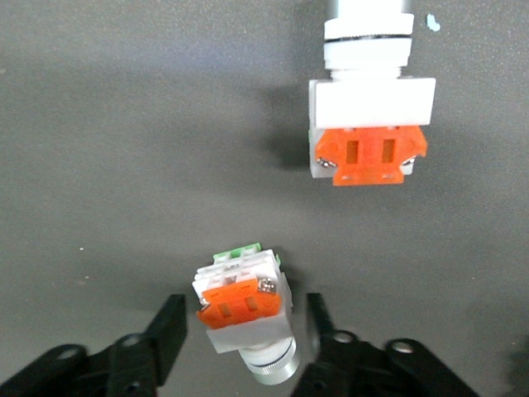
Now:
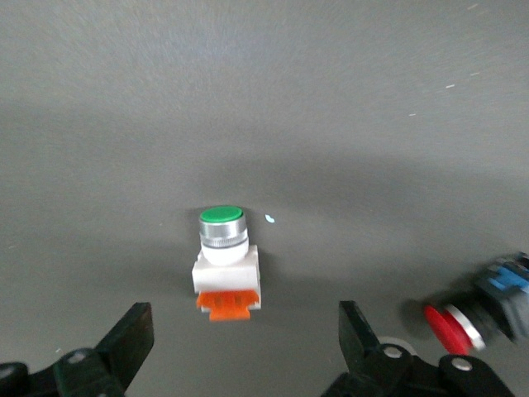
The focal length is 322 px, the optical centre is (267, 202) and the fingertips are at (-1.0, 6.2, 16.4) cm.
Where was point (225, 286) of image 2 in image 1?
[369, 119]
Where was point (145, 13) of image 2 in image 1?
out of view
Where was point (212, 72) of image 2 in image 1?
out of view
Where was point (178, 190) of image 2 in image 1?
out of view
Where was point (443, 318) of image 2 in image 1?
out of view
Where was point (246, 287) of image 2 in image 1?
[407, 122]
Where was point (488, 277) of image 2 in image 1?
out of view
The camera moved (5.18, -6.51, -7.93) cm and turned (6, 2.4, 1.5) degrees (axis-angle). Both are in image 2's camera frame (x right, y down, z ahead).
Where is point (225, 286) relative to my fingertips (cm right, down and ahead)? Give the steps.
Same point in image 1: (369, 119)
Lens distortion: small
Without the rotation = (369, 119) rotated by (-6, -2.4, -1.5) degrees = (351, 153)
Shift in y = 153 - 286 = -133 px
Pixels from centre = 153 - 202 = -49 px
Depth = (focal length × move down - pixels from centre × move ahead) / shift = (322 × (-6.51) - (-49) × (-7.93)) / (-133) = (-2096.22 - 388.57) / (-133) = -2484.79 / (-133) = 18.7 cm
Right of the camera = (x - centre x) × depth / focal length = (225 - 267) × 18.7 / 322 = -2.4 cm
Down from the camera = (y - centre y) × depth / focal length = (286 - 202) × 18.7 / 322 = 4.9 cm
Offset = (right, down, depth) - fingertips = (-2.4, 4.9, 18.7) - (-1.0, 6.2, 16.4) = (-1.4, -1.3, 2.3) cm
Would closing now pinch that exact spot? no
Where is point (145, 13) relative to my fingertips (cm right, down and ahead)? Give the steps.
Same point in image 1: out of view, so can't triangulate
Depth ≈ 16.8 cm
Right of the camera ≈ -6.5 cm
Down from the camera ≈ -10.0 cm
Offset = (right, down, depth) - fingertips = (-6.5, -10.0, 16.8) - (-1.0, 6.2, 16.4) = (-5.5, -16.2, 0.4) cm
Would closing now pinch that exact spot? no
